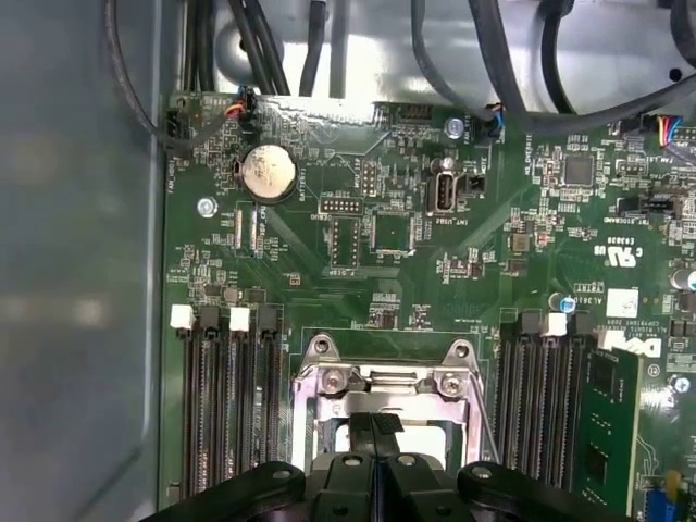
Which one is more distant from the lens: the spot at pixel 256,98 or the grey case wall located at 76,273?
the spot at pixel 256,98
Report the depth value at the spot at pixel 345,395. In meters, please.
0.168 meters
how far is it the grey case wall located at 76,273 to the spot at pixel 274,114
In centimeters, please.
9.3 centimeters
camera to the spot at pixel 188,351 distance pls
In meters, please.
0.168 meters
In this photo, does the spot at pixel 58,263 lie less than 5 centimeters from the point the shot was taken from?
no
